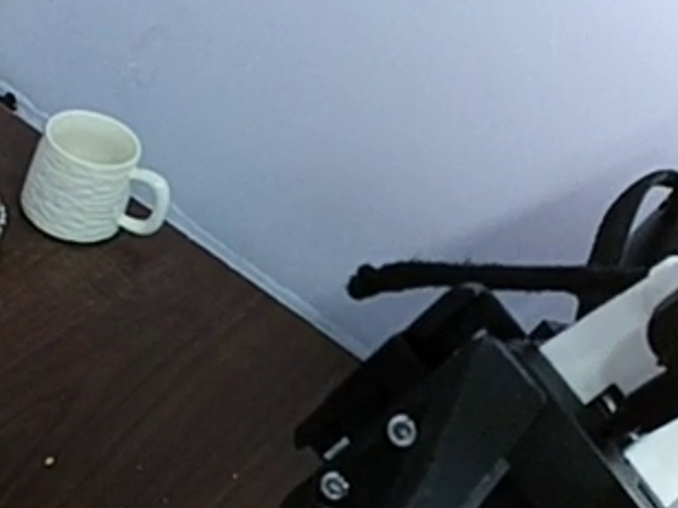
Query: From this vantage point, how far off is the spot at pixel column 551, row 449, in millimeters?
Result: 152mm
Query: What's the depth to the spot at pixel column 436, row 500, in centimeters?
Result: 11.8cm
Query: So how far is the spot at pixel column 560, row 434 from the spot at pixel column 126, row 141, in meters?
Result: 0.587m
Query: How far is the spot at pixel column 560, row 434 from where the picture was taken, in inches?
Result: 6.0in
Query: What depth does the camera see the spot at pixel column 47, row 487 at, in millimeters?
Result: 449mm
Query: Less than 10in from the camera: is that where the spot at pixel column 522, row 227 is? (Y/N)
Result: N
